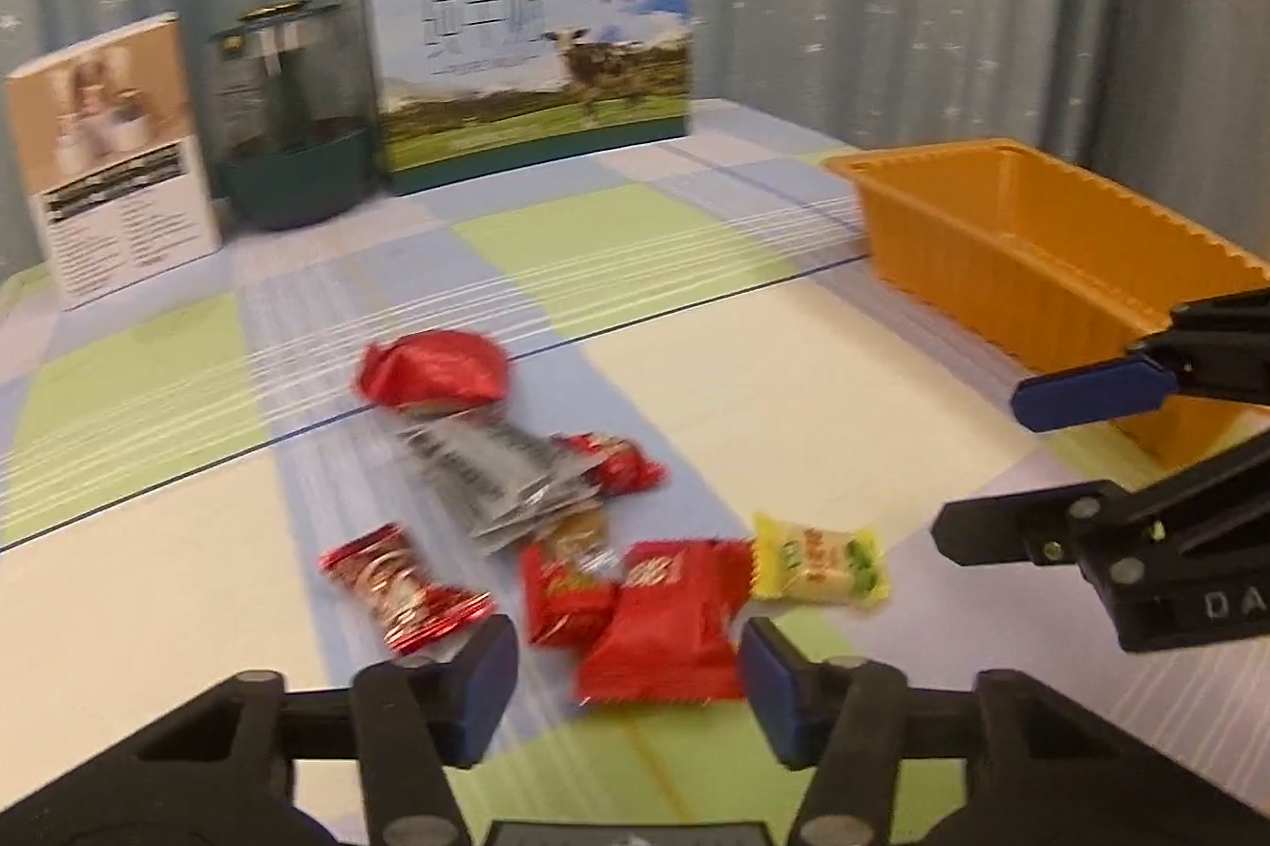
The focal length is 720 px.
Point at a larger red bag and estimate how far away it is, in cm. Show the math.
Pixel: (434, 370)
Endpoints: (358, 367), (509, 374)
Size in the image = √((509 − 358)² + (374 − 367)²) = 151 px
Physical size ≈ 6.3 cm
Distance = focal length × physical size ÷ size in the image = 720 × 6.3 ÷ 151 = 30.0 cm
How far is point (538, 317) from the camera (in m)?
0.353
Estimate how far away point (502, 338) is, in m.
0.339
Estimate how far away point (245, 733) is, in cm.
7.4
